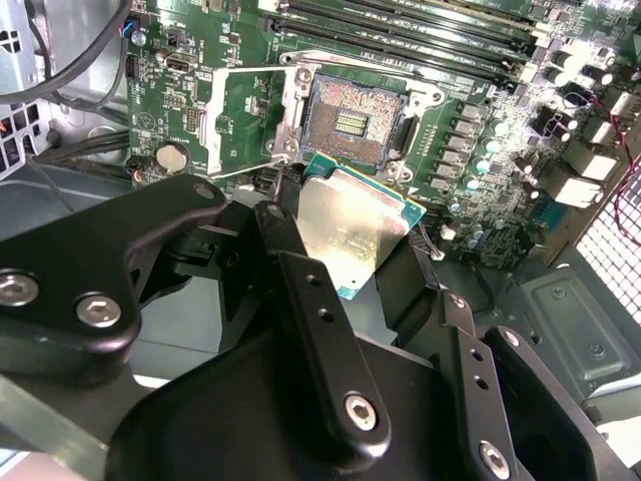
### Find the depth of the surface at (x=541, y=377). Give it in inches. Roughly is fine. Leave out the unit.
4

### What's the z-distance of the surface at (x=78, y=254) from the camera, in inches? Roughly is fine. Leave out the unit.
3

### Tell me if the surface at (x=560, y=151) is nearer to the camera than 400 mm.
Yes.

